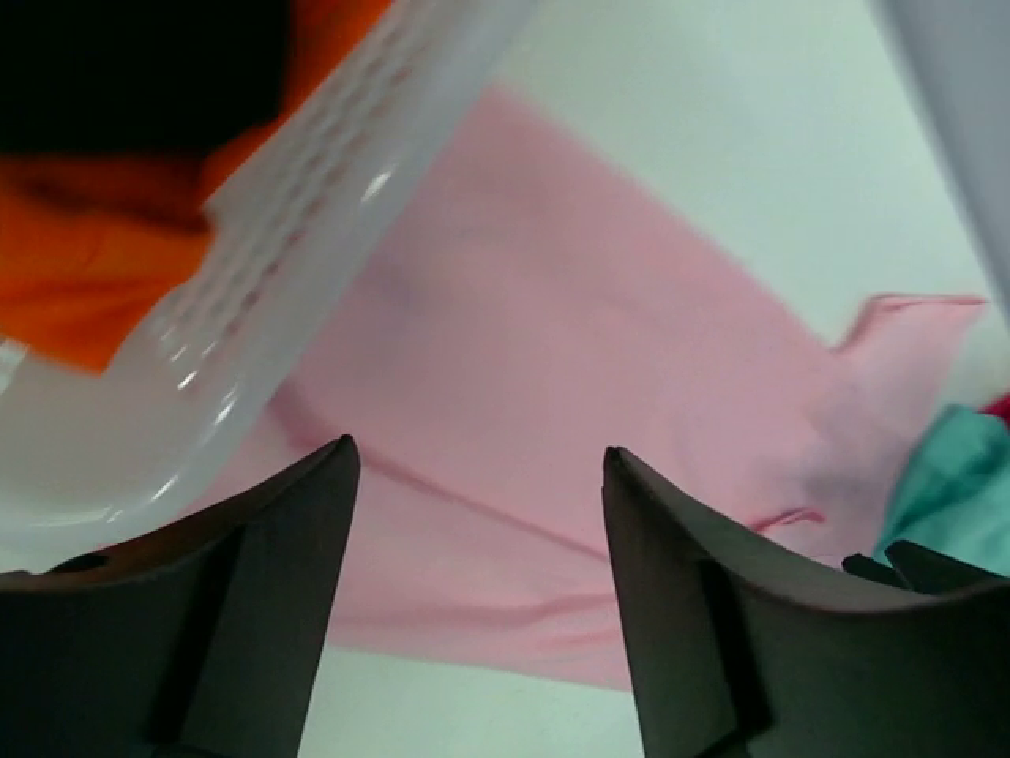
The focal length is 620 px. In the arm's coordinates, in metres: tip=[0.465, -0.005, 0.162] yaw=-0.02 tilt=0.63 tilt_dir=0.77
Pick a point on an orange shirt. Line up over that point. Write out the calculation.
Orange shirt: at (86, 269)
Where the gripper would land: (334, 288)
Error right in the image ≈ -0.079 m
Error up in the image ≈ 0.036 m
Image right, in the arm's axes = (cos(yaw), sin(yaw)) = (cos(-0.02), sin(-0.02)) = (1.000, -0.020)
Image up, in the arm's axes = (-sin(yaw), cos(yaw)) = (0.020, 1.000)
Move = error right × image right + error up × image up = -0.079 × (1.000, -0.020) + 0.036 × (0.020, 1.000) = (-0.078, 0.038) m
Goal = tip + move = (0.465, -0.005) + (-0.078, 0.038) = (0.387, 0.033) m
Length of the move = √((-0.078)² + 0.038²) = 0.087 m
Lined up before moving (within 0.02 m)? 0.087 ≥ 0.02, so no
